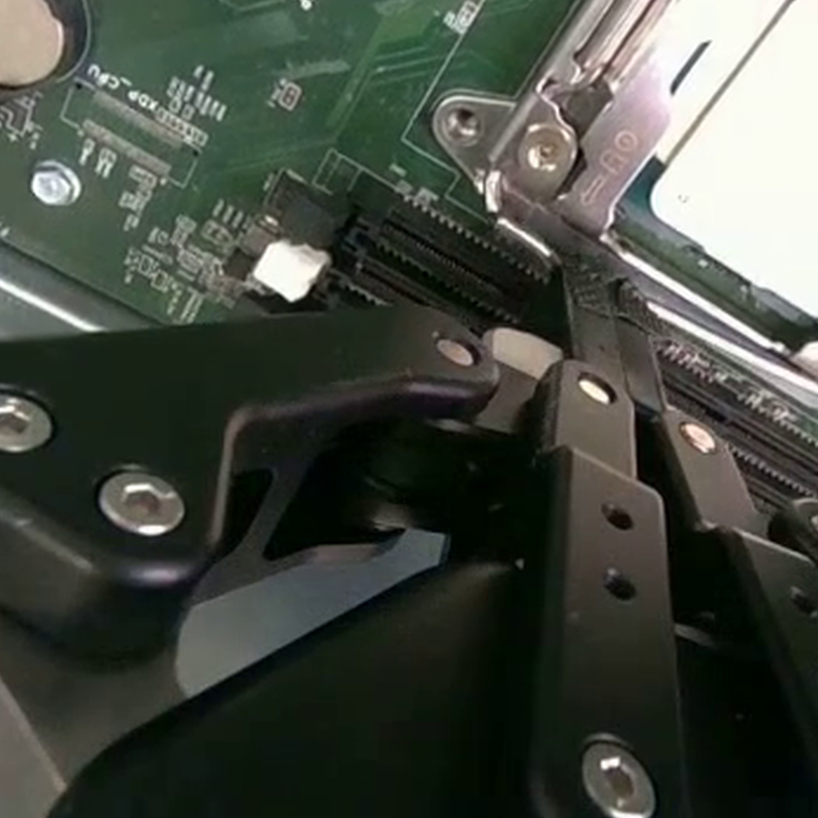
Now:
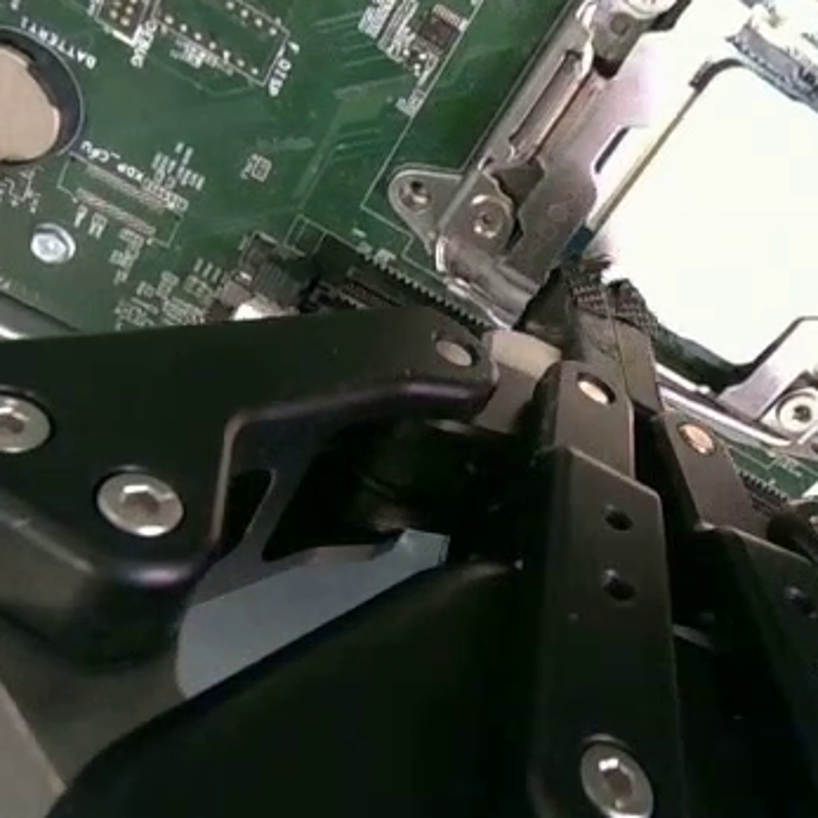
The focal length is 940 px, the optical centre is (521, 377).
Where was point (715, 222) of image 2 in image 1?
[803, 152]
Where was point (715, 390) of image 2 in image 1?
[791, 347]
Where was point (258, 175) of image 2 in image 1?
[286, 103]
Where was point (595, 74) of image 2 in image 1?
out of view
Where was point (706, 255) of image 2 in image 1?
[791, 191]
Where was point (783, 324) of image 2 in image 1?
out of view
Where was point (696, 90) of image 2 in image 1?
out of view
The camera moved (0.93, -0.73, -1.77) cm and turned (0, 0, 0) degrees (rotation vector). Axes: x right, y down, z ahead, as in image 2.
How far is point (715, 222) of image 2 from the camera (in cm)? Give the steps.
Same point in image 1: (803, 152)
Lens distortion: small
Corrected for the turn = (803, 152) rotated by (0, 0, 0) degrees = (803, 152)
Shift in x = 803 - 715 = 88 px
Pixels from centre = 803 - 521 = 282 px
Depth = (focal length * move right - pixels from centre * move ahead) / shift = (940 * 0.93 - 282 * (-1.77)) / 88 = (874.2 - (-499.14)) / 88 = 1373.34 / 88 = 15.6 cm
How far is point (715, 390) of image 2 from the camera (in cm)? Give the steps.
Same point in image 1: (791, 347)
Lens distortion: small
Corrected for the turn = (791, 347) rotated by (0, 0, 0) degrees = (791, 347)
Shift in x = 791 - 715 = 76 px
Pixels from centre = 791 - 521 = 270 px
Depth = (focal length * move right - pixels from centre * move ahead) / shift = (940 * 0.93 - 270 * (-1.77)) / 76 = (874.2 - (-477.9)) / 76 = 1352.1 / 76 = 17.8 cm
